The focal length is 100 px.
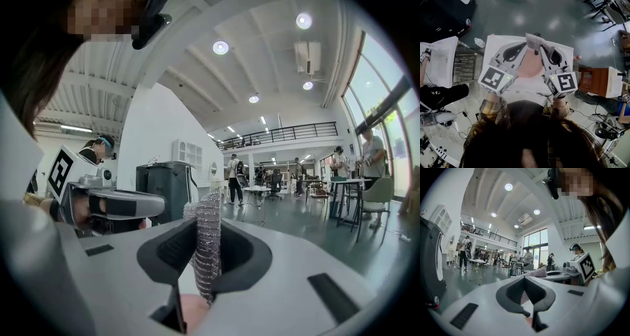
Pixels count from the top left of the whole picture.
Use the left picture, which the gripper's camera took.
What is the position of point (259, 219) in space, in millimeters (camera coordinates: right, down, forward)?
(1035, 995, 1738)

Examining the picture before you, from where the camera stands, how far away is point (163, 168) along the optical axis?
1162mm

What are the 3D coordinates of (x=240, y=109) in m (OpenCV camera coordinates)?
(2.078, -3.804, 5.464)

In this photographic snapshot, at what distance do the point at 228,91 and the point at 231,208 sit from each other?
19.217 ft

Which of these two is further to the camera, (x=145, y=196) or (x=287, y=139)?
(x=287, y=139)

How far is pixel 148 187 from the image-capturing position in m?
1.28

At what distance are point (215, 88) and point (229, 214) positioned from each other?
19.752 feet

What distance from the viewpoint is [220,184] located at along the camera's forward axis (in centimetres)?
371.5

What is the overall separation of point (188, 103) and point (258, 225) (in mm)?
6669

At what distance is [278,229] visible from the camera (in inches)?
49.74

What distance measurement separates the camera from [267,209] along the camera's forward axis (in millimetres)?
2275

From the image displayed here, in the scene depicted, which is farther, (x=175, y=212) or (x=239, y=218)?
(x=239, y=218)

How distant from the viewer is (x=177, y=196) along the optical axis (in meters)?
1.18

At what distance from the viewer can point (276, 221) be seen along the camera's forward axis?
5.089ft

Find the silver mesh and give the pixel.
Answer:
[210,253]

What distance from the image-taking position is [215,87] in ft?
14.78

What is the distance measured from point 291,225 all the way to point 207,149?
10.975 feet

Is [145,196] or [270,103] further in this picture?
[270,103]
